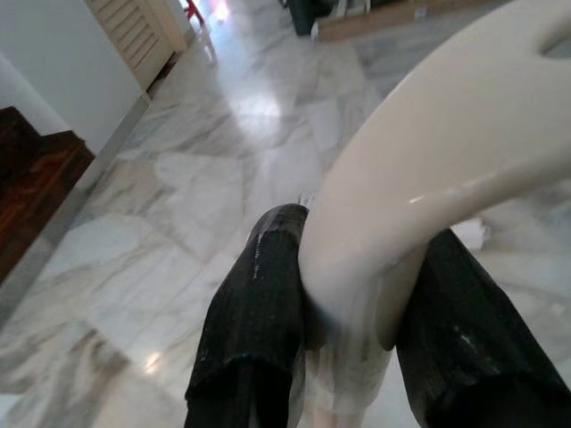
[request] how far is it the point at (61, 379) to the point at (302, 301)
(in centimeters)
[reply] ~128.1 centimeters.
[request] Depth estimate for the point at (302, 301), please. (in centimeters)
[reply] ~6.5 centimeters.
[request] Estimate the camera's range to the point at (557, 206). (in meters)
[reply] ~0.928 meters.
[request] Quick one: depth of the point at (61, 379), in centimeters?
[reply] ~105.5 centimeters.
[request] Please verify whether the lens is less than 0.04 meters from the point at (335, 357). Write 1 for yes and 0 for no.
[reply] 0
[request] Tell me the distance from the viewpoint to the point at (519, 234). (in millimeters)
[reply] ~913 millimeters.
